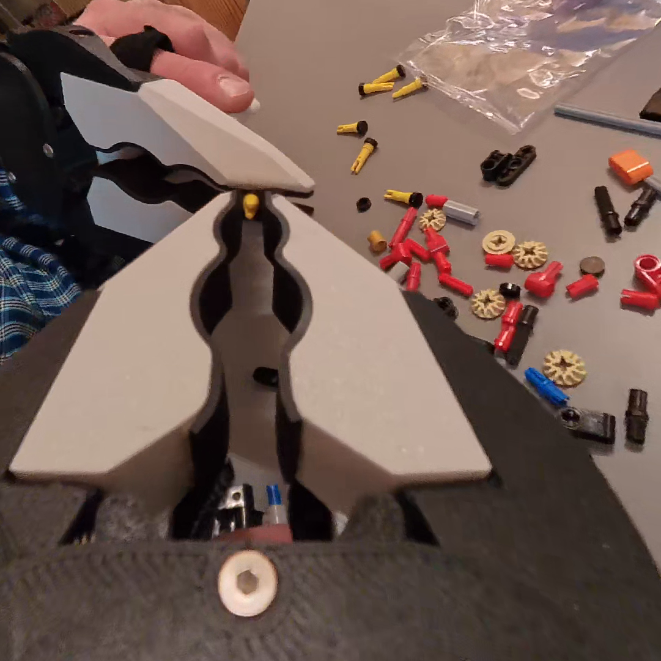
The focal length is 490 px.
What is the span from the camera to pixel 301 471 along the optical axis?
8.0 centimetres

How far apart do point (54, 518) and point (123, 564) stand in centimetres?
1.3

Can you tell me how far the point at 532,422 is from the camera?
0.260ft

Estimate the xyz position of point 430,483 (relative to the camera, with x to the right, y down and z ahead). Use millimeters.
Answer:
(12, 18, 71)

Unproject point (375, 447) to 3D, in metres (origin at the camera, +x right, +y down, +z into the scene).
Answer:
(0.005, 0.015, 0.072)

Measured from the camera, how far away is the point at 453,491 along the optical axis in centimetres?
7.0

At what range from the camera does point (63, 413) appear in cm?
6.9

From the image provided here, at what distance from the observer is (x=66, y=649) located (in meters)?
0.05

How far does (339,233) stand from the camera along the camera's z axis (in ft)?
0.89

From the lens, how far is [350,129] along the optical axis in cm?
29.9

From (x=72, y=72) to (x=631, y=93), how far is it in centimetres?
24.2

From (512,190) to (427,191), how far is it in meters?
0.04

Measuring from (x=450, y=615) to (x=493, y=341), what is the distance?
164 mm

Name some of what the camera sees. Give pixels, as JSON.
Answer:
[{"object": "small yellow pin", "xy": [250, 206]}]

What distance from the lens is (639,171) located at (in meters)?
0.21
